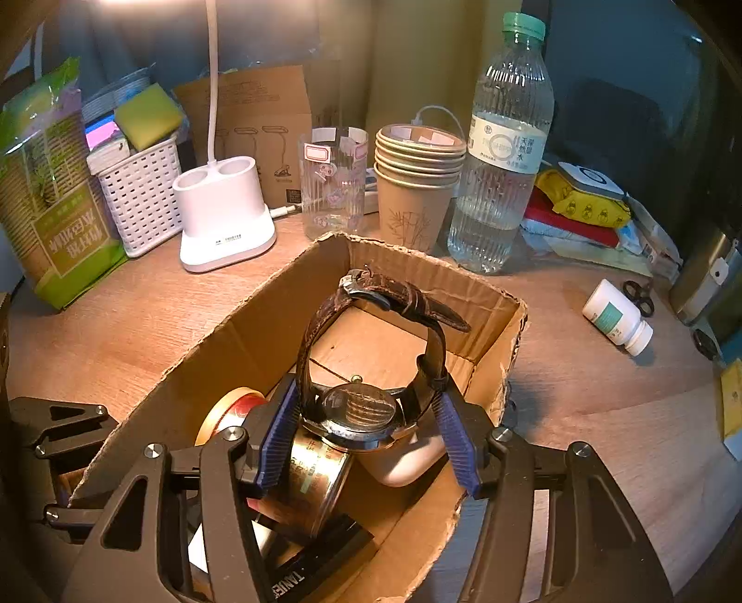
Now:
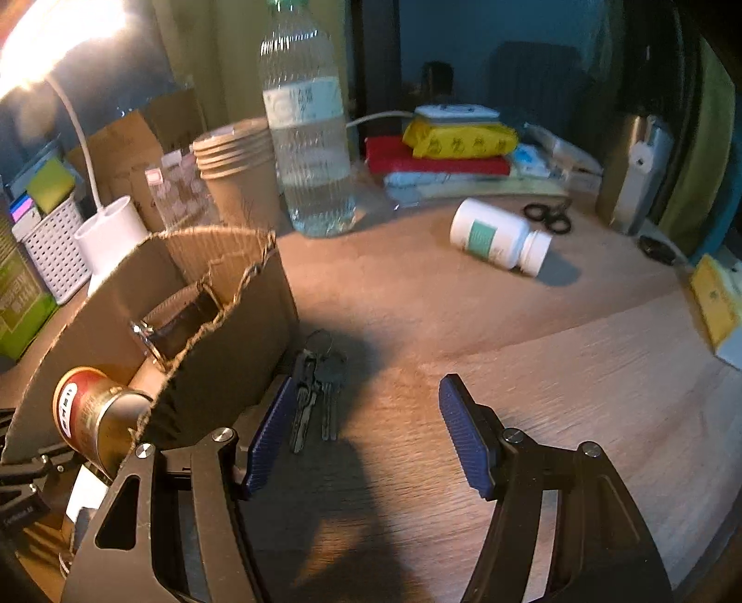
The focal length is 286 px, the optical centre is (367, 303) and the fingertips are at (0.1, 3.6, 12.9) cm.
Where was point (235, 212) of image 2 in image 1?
[406, 225]
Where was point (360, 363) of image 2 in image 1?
[525, 411]
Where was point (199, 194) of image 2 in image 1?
[350, 184]
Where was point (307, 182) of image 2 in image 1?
[482, 218]
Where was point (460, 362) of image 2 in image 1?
[585, 419]
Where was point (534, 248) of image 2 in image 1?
[642, 336]
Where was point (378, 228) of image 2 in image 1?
[522, 276]
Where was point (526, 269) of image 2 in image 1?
[629, 349]
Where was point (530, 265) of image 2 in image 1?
[634, 348]
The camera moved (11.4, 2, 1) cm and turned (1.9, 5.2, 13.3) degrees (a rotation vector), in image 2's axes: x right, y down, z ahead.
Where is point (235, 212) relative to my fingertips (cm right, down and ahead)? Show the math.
In image 1: (406, 225)
Lens distortion: too large to triangulate
Estimated depth ≈ 22.7 cm
Right of the camera ≈ -11.8 cm
Down from the camera ≈ -8.1 cm
From the fingertips = (right, down, depth) - fingertips = (-11.8, -8.1, 22.7) - (0.1, 3.6, 12.9) = (-11.9, -11.7, 9.8) cm
Between the fingers? no
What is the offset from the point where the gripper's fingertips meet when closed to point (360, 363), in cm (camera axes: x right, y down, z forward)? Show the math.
In image 1: (525, 411)
Lens distortion: too large to triangulate
Estimated depth ≈ 16.5 cm
Right of the camera = (x - centre x) * depth / focal length = (360 - 367) * 16.5 / 286 = -0.4 cm
Down from the camera = (y - centre y) * depth / focal length = (363 - 303) * 16.5 / 286 = 3.5 cm
From the fingertips = (right, down, depth) - fingertips = (-0.4, 3.5, 16.5) - (0.1, 3.6, 12.9) = (-0.5, -0.1, 3.6) cm
Between the fingers? no
